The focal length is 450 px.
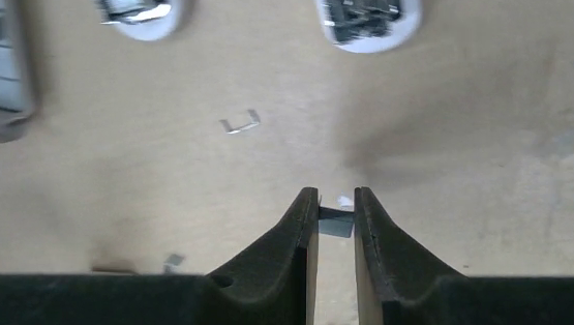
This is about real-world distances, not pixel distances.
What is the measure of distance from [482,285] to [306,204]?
0.092m

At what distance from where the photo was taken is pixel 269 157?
0.576 ft

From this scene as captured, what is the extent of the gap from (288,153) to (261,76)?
0.032m

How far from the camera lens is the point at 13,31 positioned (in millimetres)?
168

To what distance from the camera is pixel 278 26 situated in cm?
14.9

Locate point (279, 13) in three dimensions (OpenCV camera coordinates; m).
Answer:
(-0.002, -0.048, 0.146)

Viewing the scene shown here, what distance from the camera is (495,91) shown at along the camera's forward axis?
0.140 m

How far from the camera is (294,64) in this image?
0.505ft

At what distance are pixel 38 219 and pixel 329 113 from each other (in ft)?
0.504

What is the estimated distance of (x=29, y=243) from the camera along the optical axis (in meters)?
0.237

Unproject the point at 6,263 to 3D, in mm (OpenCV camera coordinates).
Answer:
(-143, 52, 250)

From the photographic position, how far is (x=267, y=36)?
0.497ft

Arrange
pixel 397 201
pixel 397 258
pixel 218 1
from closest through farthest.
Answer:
pixel 397 258 → pixel 218 1 → pixel 397 201

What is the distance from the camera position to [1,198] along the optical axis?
0.225m

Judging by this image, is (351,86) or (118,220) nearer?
(351,86)

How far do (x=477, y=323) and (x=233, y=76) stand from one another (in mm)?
141

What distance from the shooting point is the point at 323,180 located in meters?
0.175

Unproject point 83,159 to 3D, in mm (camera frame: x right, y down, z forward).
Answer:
(-85, -1, 200)

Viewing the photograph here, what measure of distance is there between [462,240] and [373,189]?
1.65 inches

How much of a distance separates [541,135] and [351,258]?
91mm

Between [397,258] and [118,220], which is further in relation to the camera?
[118,220]

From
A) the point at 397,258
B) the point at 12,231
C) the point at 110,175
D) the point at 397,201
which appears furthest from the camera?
the point at 12,231

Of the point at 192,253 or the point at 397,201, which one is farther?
the point at 192,253
